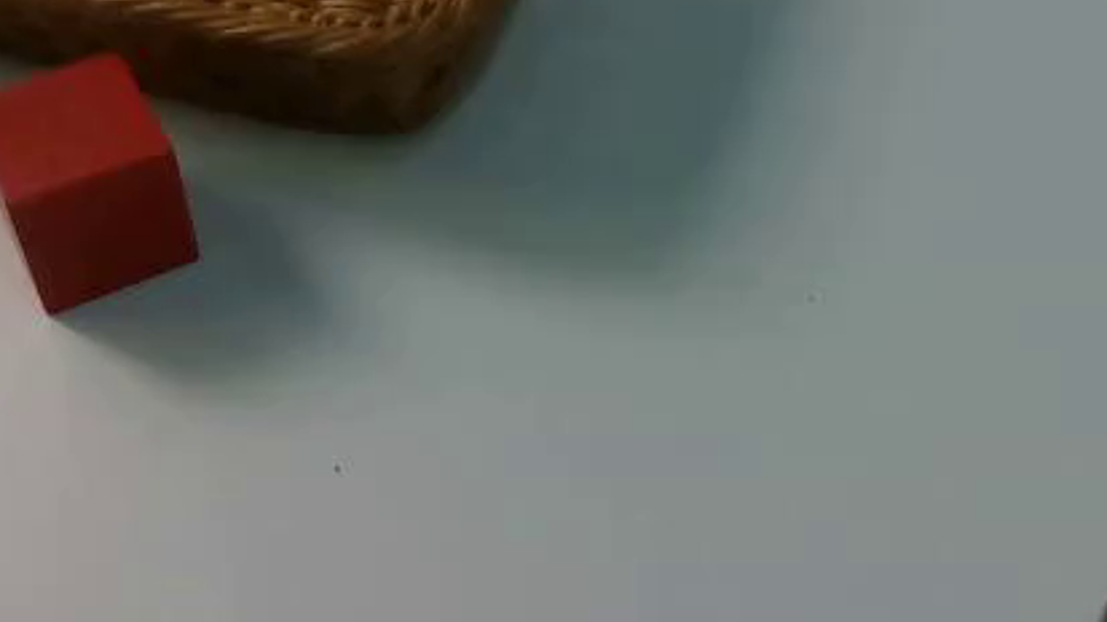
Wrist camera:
From where the picture was taken, the red cube at [73, 140] is about 47.2 cm away.
Lengthwise, the red cube at [73, 140] comes in at around 6.7 cm.
The width of the red cube at [73, 140] is 4.7 cm.
